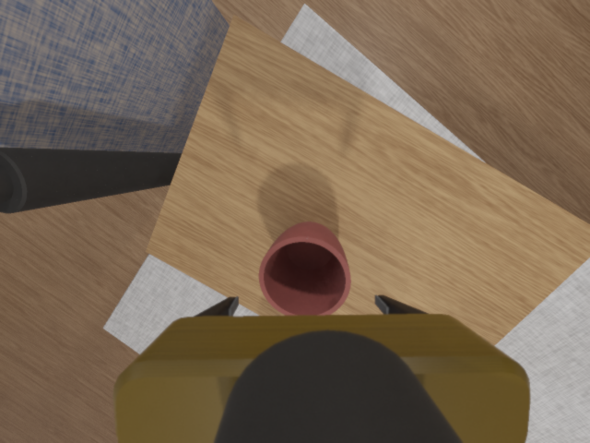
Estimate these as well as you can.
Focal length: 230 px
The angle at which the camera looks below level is 73 deg.
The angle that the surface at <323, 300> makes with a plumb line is 2 deg.
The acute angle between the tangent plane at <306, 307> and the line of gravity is 1 deg.
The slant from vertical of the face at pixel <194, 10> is 0 deg.
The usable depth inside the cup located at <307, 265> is 83 millimeters.
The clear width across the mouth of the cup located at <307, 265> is 78 millimeters.
